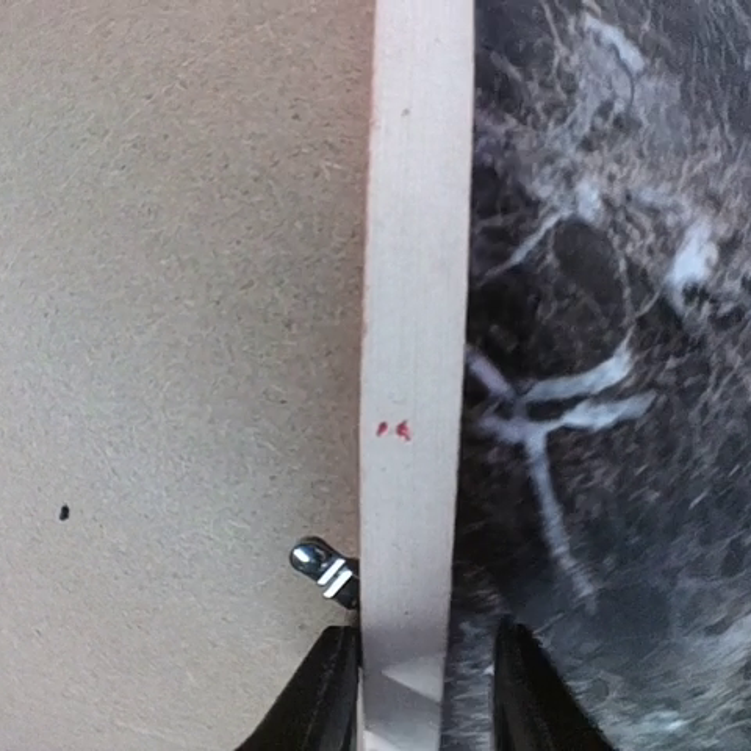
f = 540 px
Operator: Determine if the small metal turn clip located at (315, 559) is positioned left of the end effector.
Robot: yes
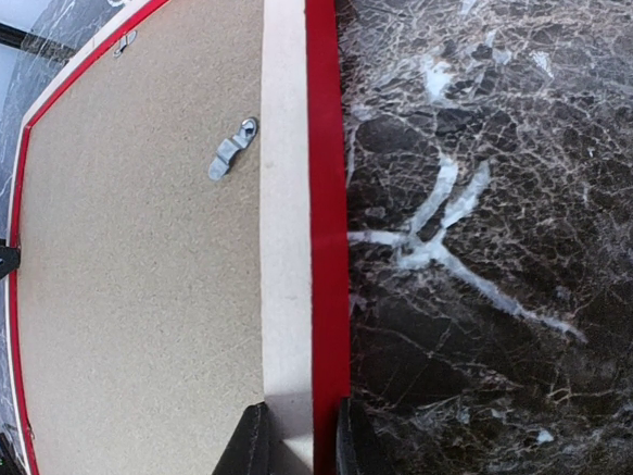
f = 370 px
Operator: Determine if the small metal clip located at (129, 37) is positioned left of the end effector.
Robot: yes
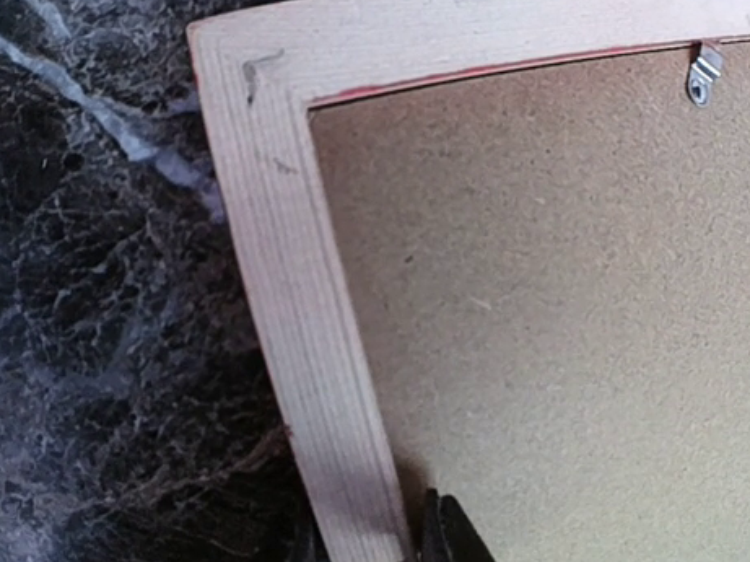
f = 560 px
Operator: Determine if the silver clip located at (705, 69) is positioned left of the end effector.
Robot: no
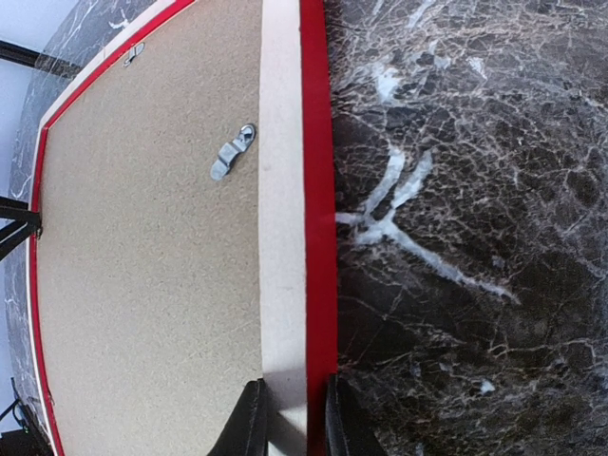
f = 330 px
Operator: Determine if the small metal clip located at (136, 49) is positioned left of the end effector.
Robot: yes
